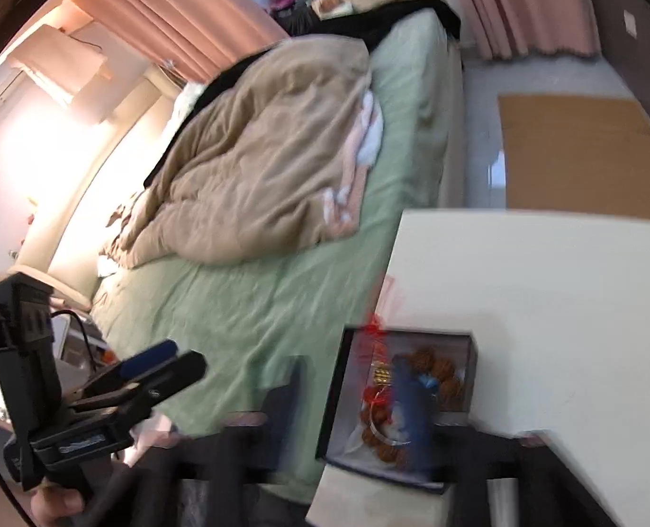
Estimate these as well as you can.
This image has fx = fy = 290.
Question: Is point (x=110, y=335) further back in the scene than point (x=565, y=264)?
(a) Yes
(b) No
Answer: a

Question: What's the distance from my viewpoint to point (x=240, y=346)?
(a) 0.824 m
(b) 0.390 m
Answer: b

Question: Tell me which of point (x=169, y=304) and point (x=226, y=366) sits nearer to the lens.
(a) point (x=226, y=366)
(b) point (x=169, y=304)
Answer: a

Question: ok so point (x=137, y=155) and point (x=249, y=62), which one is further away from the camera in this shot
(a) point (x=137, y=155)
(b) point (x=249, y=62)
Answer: a

